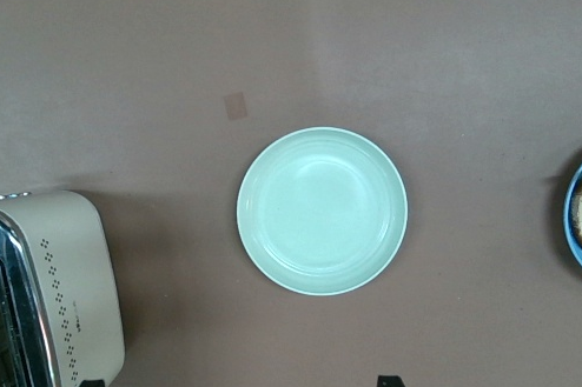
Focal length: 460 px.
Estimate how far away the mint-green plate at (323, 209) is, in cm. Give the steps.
Actual size ≈ 19.9 cm
Edges: (237, 211), (407, 211)
Apparent size = 407 - 237 = 170 px
Depth = focal length × actual size / apparent size = 460 × 19.9 / 170 = 53.8 cm
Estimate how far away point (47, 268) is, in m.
0.415
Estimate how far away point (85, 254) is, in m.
0.492
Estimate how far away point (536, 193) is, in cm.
54.9
